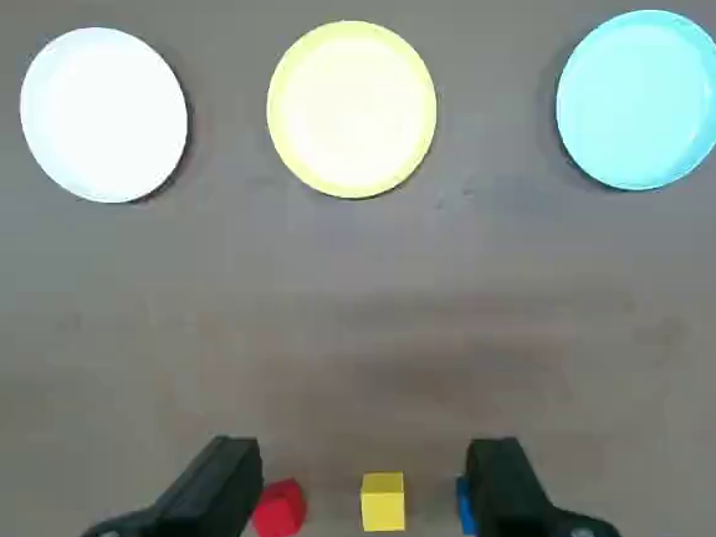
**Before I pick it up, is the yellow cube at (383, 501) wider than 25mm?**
yep

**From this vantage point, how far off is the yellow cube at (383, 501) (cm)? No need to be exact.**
56cm

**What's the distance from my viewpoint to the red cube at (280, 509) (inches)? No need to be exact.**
22in

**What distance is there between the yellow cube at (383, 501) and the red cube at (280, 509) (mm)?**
120mm

